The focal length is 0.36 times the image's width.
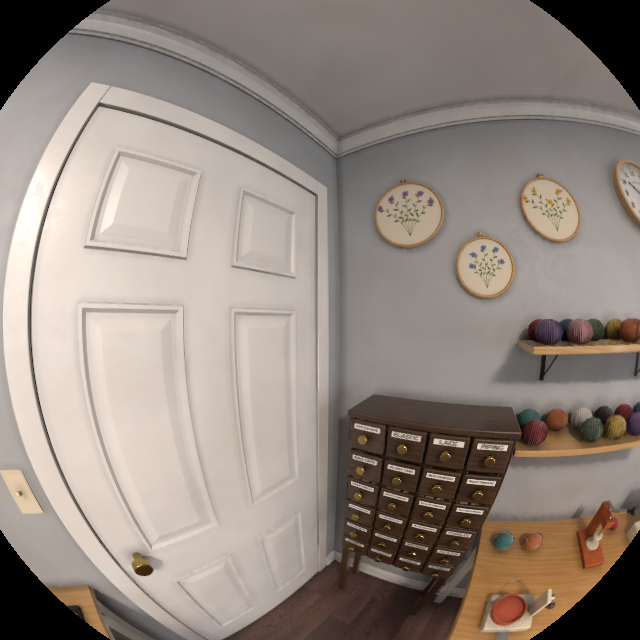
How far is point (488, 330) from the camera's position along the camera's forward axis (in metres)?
0.608

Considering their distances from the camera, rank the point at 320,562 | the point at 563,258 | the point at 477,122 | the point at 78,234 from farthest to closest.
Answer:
1. the point at 320,562
2. the point at 477,122
3. the point at 563,258
4. the point at 78,234

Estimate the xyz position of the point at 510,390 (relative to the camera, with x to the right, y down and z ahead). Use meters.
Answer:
(0.623, 0.231, 0.548)

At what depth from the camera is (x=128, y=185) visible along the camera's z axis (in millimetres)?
301

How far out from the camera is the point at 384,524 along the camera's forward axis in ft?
1.818

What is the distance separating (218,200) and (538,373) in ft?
3.521

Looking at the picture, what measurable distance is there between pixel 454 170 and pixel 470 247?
12.76 inches

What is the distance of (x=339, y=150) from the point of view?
0.924m

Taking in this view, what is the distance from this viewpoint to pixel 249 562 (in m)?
0.481

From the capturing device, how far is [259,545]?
53.2 cm

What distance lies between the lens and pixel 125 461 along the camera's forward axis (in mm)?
289

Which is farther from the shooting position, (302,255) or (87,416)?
(302,255)

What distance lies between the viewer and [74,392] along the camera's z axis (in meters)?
0.234

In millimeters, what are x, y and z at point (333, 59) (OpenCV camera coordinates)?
(46, -894, 421)

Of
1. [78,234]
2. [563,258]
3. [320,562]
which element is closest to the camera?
[78,234]

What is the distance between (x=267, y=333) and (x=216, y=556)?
769 millimetres

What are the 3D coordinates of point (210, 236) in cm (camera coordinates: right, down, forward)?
(-26.4, -20.1, 48.8)

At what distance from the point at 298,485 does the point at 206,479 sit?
412 mm

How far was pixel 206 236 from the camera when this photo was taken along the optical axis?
0.480 metres

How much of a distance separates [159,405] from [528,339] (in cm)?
101.5

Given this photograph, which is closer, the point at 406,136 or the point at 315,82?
the point at 315,82

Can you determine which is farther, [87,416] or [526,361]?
[526,361]

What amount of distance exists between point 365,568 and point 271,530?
2.912 feet
